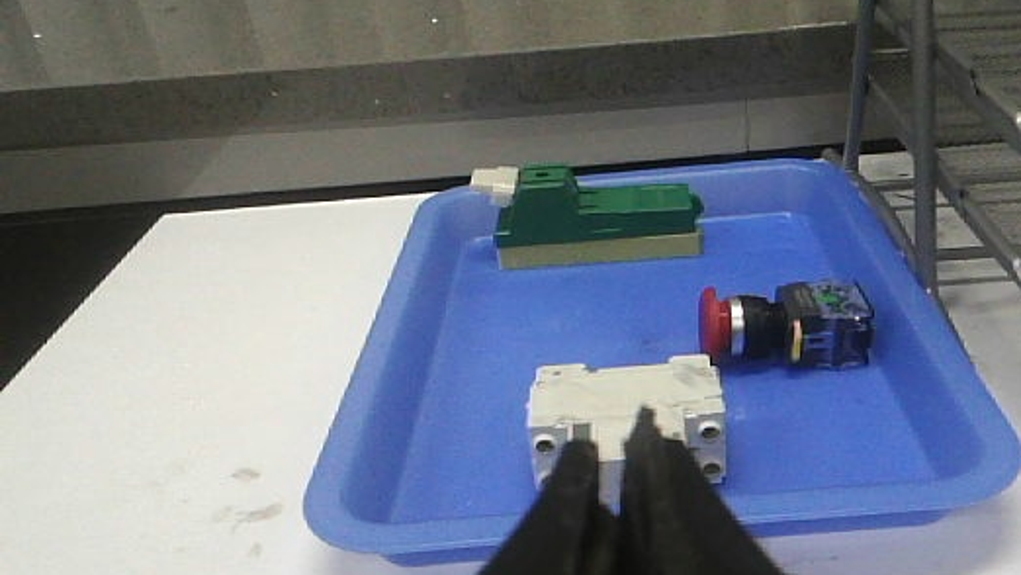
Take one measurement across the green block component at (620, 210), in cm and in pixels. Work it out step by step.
Actual size ≈ 11.5 cm
Endpoints: (500, 218), (701, 206)
Size in the image = √((701 - 500)² + (218 - 206)²) = 201 px
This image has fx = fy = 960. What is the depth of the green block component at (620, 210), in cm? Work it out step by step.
Distance = focal length × actual size / size in the image = 960 × 11.5 / 201 = 54.9 cm
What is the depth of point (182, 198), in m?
0.681
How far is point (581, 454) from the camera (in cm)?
11.9
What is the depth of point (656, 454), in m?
0.112
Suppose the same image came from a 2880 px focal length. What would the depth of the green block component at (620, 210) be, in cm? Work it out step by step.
Distance = focal length × actual size / size in the image = 2880 × 11.5 / 201 = 164.8 cm
